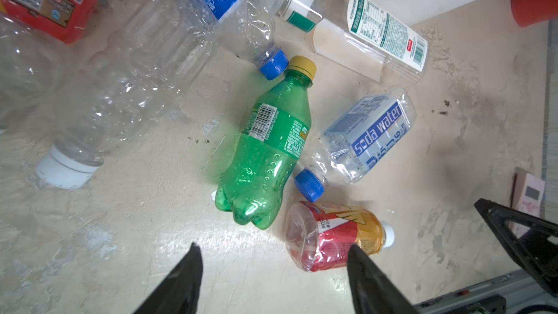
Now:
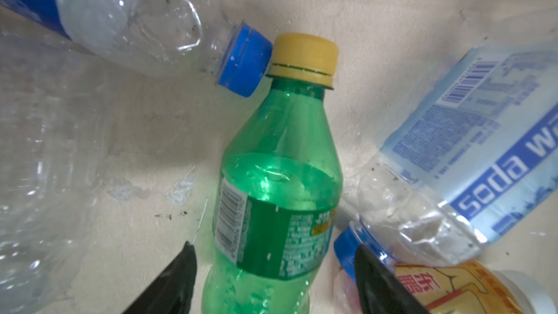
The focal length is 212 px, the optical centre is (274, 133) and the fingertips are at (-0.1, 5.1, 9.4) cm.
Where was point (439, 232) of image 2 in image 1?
[346, 159]
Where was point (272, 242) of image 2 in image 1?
[284, 131]
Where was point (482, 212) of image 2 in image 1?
[363, 153]
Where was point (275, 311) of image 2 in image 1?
[273, 177]
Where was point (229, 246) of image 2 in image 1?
[260, 133]
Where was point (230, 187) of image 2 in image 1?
[267, 106]
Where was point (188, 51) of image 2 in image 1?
[259, 47]
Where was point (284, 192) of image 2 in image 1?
[291, 112]
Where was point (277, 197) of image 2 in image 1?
[289, 111]
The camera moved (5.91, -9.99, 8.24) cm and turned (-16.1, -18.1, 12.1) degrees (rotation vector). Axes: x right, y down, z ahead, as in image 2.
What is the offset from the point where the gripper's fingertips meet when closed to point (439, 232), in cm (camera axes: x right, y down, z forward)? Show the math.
In image 1: (346, 159)
Lens distortion: small
Corrected for the turn = (346, 159) rotated by (16.1, 18.1, -12.1) degrees = (433, 71)
Parallax in y = 71 - 232 = -161 px
Pixels from centre = 71 - 133 = -62 px
Depth = (focal length * move down - pixels from centre * move ahead) / parallax = (212 * (-9.99) - (-62) * 8.24) / (-161) = (-2117.88 - (-510.88)) / (-161) = -1607 / (-161) = 10.0 cm
Right of the camera ~ 7.8 cm
Down from the camera ~ 4.4 cm
From the fingertips = (right, down, depth) - fingertips = (7.8, 4.4, 10.0) - (-0.1, 5.1, 9.4) = (7.9, -0.7, 0.6) cm
Between the fingers? no
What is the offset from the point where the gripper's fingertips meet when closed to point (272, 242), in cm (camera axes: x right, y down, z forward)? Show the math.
In image 1: (284, 131)
Lens distortion: small
Corrected for the turn = (284, 131) rotated by (16.1, 18.1, -12.1) degrees = (349, 57)
Parallax in y = 57 - 242 = -185 px
Pixels from centre = 57 - 133 = -76 px
Depth = (focal length * move down - pixels from centre * move ahead) / parallax = (212 * (-9.99) - (-76) * 8.24) / (-185) = (-2117.88 - (-626.24)) / (-185) = -1491.64 / (-185) = 8.1 cm
Right of the camera ~ -0.1 cm
Down from the camera ~ 3.9 cm
From the fingertips = (right, down, depth) - fingertips = (-0.1, 3.9, 8.1) - (-0.1, 5.1, 9.4) = (0.0, -1.2, -1.3) cm
Between the fingers? maybe
